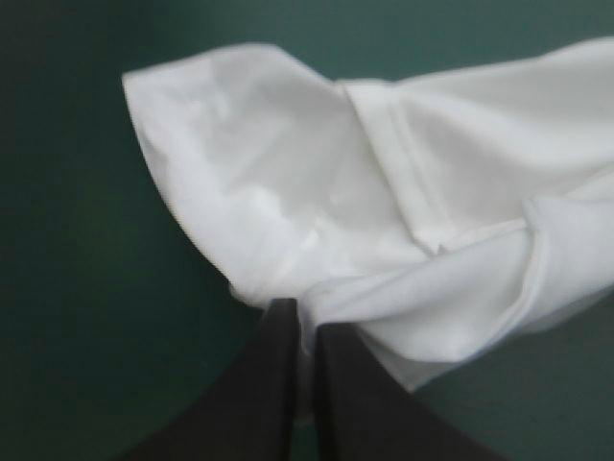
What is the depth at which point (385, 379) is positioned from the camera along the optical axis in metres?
0.08

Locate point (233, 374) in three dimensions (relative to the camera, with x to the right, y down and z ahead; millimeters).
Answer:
(-12, 29, 83)

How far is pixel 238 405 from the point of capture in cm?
7.2

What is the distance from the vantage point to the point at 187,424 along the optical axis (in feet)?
0.22

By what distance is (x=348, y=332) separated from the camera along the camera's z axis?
97mm

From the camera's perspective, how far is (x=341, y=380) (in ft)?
0.26

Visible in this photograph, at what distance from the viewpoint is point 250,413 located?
0.07 meters

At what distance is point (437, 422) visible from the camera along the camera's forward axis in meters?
0.07

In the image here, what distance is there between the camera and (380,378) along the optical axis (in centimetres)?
8.0

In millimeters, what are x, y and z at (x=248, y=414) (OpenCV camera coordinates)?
(-8, 30, 69)

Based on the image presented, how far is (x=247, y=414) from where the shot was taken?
0.07m
